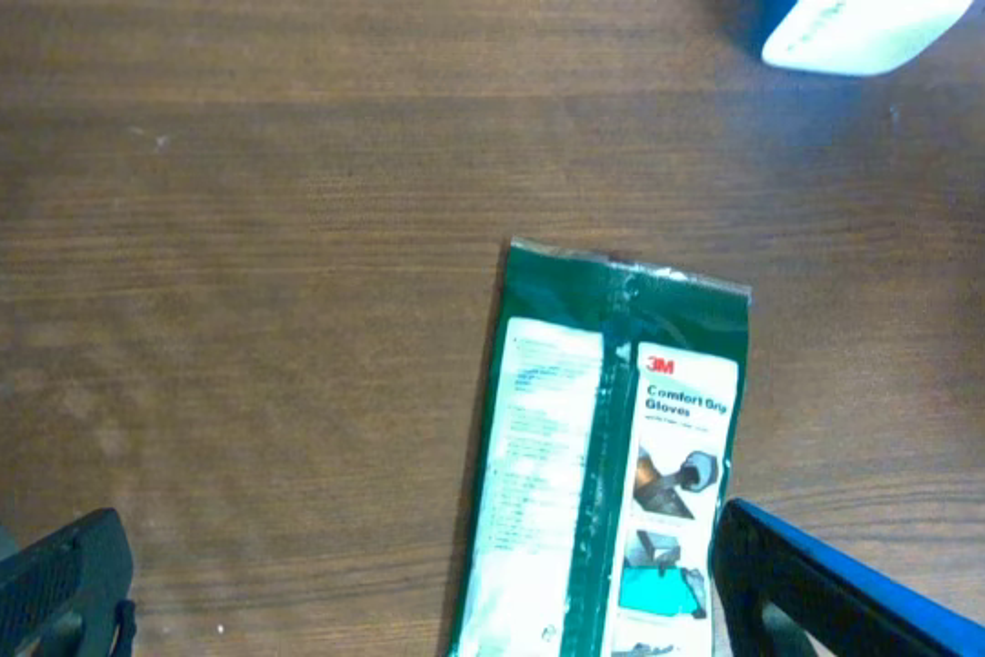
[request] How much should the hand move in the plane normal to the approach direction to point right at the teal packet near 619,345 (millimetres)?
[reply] 104 right, 75 down
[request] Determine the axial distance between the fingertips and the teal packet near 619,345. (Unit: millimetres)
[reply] 210
